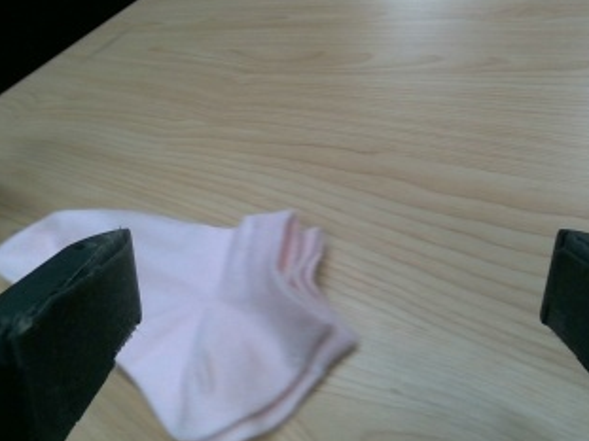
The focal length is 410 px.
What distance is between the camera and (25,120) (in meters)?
0.405

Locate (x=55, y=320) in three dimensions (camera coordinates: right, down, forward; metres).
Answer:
(-0.036, 0.015, 0.063)

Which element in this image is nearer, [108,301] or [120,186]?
[108,301]

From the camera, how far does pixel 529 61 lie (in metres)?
0.234

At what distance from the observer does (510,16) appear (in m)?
0.271

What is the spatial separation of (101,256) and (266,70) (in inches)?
10.70

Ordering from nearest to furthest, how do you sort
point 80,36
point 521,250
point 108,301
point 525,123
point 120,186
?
point 108,301 < point 521,250 < point 525,123 < point 120,186 < point 80,36

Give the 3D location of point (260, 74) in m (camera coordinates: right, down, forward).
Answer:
(-0.026, -0.113, 0.320)

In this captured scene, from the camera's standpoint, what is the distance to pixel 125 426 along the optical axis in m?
0.161

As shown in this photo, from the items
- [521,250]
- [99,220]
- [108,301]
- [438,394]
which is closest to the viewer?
[108,301]

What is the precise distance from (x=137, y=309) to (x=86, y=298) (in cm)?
2.1

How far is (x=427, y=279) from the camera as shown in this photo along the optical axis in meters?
0.163

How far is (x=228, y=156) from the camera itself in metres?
0.260

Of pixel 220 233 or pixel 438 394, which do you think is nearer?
pixel 438 394

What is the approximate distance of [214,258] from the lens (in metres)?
0.201

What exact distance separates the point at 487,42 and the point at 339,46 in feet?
0.348

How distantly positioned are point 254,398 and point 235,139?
0.561 feet

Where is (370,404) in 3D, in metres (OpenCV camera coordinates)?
(0.026, 0.063, 0.140)

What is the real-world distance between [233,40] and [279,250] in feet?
0.887

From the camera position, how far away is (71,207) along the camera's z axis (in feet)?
0.909

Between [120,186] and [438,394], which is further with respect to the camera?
[120,186]

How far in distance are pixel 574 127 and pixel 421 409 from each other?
152mm

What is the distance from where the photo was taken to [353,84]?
272 mm
